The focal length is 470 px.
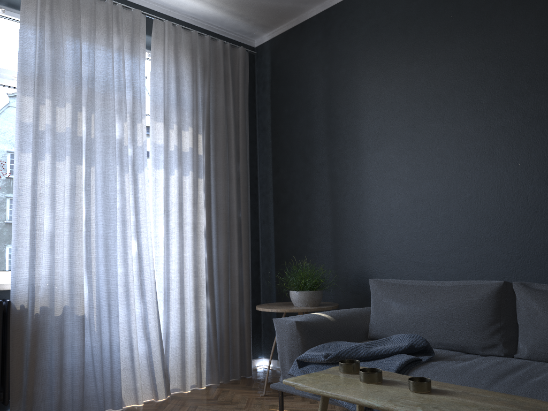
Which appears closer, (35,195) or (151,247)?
(35,195)

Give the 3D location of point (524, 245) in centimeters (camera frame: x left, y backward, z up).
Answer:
(-140, -265, -18)

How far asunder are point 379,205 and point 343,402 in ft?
5.07

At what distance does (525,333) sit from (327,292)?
5.29 ft

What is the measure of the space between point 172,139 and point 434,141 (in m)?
1.86

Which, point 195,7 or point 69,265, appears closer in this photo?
point 69,265

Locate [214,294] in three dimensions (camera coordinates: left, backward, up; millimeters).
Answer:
(461, -3665, -625)

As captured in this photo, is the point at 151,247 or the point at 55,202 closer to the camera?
the point at 55,202

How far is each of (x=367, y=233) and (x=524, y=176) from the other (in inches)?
44.1

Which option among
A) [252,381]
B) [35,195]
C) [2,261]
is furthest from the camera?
[252,381]

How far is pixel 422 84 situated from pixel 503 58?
53 cm

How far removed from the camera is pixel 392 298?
2.83 metres

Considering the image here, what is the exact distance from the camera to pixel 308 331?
271cm

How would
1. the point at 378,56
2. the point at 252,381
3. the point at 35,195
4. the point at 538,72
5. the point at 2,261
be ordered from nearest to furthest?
the point at 538,72 → the point at 35,195 → the point at 2,261 → the point at 378,56 → the point at 252,381

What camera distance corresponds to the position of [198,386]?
11.6ft

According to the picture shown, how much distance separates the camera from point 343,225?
3610 mm

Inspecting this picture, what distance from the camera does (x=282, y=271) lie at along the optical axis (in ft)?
13.4

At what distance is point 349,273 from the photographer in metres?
3.54

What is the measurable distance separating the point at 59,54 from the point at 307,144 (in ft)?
6.33

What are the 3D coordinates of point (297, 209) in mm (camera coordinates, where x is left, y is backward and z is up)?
(-200, -3977, 30)

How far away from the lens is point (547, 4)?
8.61 ft

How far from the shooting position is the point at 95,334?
3005mm

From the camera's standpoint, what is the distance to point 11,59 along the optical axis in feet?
10.6
